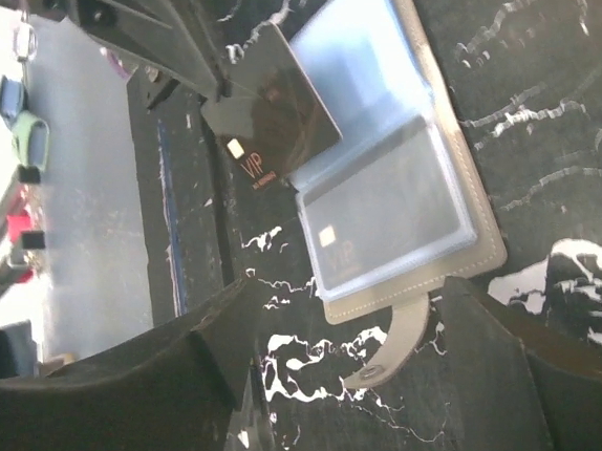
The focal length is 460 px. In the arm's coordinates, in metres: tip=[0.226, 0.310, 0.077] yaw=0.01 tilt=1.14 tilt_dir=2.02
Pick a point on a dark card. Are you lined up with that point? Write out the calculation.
Dark card: at (271, 123)
Going straight down, the gripper lands at: (438, 282)
Offset right in the image: about -0.064 m
Offset up in the image: about 0.072 m
Image right, in the arm's axes = (cos(yaw), sin(yaw)) = (cos(0.01), sin(0.01)) = (1.000, 0.010)
Image up, in the arm's axes = (-sin(yaw), cos(yaw)) = (-0.010, 1.000)
Move = offset right * image right + offset up * image up = -0.064 * (1.000, 0.010) + 0.072 * (-0.010, 1.000) = (-0.065, 0.071) m
Goal = tip + move = (0.226, 0.310) + (-0.065, 0.071) = (0.161, 0.381) m
Distance to move = sqrt((-0.065)^2 + 0.071^2) = 0.096 m
Lined up (within 0.02 m)? 0.096 >= 0.02, so no
